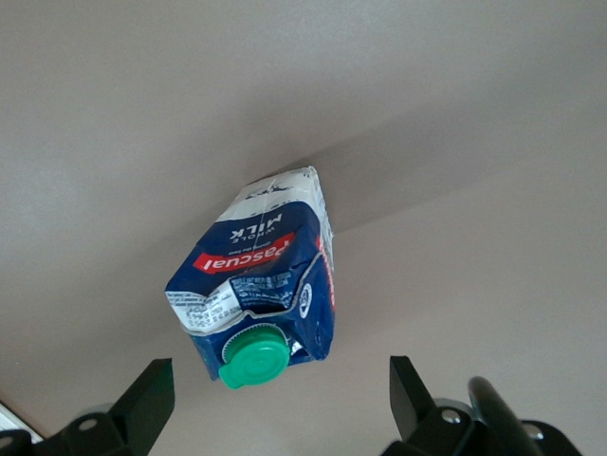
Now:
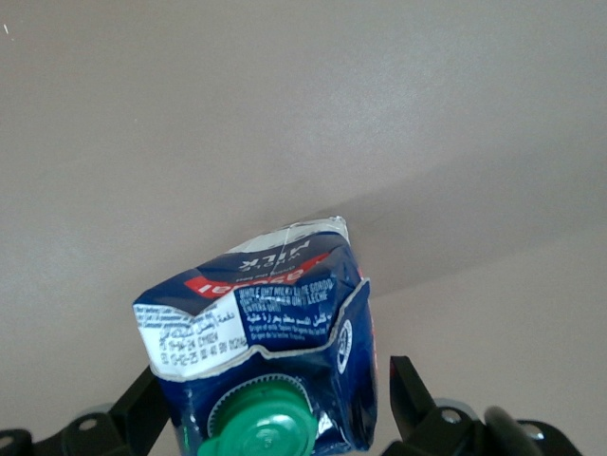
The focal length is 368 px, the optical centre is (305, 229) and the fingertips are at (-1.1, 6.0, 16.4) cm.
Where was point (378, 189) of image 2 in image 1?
[344, 140]
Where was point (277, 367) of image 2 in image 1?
[262, 321]
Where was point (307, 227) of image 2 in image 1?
[281, 193]
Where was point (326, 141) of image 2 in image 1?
[295, 102]
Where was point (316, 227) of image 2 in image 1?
[287, 195]
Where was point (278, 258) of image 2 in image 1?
[258, 230]
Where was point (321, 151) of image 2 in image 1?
[292, 110]
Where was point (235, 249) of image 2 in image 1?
[225, 215]
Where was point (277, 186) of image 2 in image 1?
[255, 143]
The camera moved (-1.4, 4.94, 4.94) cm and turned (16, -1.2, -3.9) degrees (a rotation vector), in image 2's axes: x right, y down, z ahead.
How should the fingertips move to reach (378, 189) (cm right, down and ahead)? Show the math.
Same point in image 1: (344, 140)
Lens distortion: small
With the camera's turn undone = (344, 140) rotated by (-16, 1.2, 3.9) degrees = (353, 247)
Parallax in y = 247 - 189 = 58 px
Pixels from centre = 247 - 229 = 18 px
Depth = (focal length · move down - pixels from centre · move ahead) / parallax = (368 · 4.94 - 18 · 4.94) / 58 = (1817.92 - 88.92) / 58 = 1729 / 58 = 29.8 cm
Right of the camera = (x - centre x) · depth / focal length = (378 - 305) · 29.8 / 368 = 5.9 cm
Down from the camera = (y - centre y) · depth / focal length = (189 - 229) · 29.8 / 368 = -3.2 cm
From the fingertips = (right, down, depth) - fingertips = (5.9, -3.2, 29.8) - (-1.1, 6.0, 16.4) = (7.0, -9.2, 13.4) cm
Is that point where the fingertips would close? no
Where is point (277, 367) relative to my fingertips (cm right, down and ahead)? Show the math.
Same point in image 1: (262, 321)
Lens distortion: small
With the camera's turn undone = (262, 321) rotated by (-16, 1.2, 3.9) degrees = (255, 438)
Parallax in y = 438 - 367 = 71 px
Pixels from centre = 438 - 229 = 209 px
Depth = (focal length · move down - pixels from centre · move ahead) / parallax = (368 · 4.94 - 209 · 4.94) / 71 = (1817.92 - 1032.46) / 71 = 785.46 / 71 = 11.1 cm
Right of the camera = (x - centre x) · depth / focal length = (277 - 305) · 11.1 / 368 = -0.8 cm
Down from the camera = (y - centre y) · depth / focal length = (367 - 229) · 11.1 / 368 = 4.2 cm
From the fingertips = (right, down, depth) - fingertips = (-0.8, 4.2, 11.1) - (-1.1, 6.0, 16.4) = (0.3, -1.8, -5.3) cm
Is that point where the fingertips would close? no
